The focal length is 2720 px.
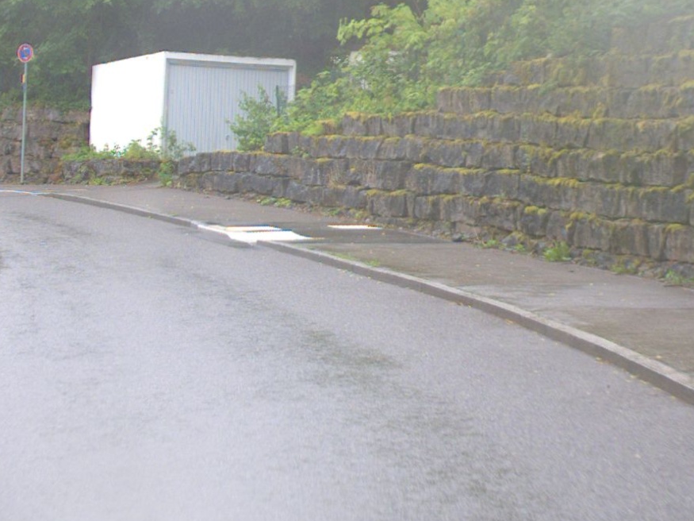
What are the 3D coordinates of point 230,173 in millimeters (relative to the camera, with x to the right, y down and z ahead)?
(-2116, -1570, 49329)

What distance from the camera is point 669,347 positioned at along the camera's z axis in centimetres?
1832

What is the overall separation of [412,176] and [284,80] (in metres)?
20.9

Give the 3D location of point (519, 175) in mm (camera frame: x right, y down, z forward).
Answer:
(2163, -1057, 33919)

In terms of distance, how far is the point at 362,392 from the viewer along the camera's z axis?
16.4 m

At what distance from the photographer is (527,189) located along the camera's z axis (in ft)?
109

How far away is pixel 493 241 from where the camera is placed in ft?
111

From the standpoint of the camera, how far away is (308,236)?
35698mm

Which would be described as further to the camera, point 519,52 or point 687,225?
point 519,52

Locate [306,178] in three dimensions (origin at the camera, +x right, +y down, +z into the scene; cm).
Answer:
(-67, -135, 4497)

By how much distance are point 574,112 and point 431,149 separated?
5742 mm

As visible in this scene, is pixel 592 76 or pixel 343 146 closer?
pixel 592 76

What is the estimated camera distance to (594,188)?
3028 cm

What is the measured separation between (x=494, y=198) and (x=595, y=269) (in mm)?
6670

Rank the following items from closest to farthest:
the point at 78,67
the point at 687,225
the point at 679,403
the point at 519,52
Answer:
the point at 679,403 < the point at 687,225 < the point at 519,52 < the point at 78,67

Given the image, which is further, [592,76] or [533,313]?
[592,76]

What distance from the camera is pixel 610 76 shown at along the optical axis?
31520 mm

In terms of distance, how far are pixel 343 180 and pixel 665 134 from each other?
14797 mm

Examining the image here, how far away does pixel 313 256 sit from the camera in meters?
31.9

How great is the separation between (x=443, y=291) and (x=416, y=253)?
18.1 ft

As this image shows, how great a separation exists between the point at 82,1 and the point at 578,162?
3293 cm

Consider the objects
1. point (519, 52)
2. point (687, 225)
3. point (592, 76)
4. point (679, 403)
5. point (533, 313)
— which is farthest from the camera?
point (519, 52)

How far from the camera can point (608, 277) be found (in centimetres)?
2737
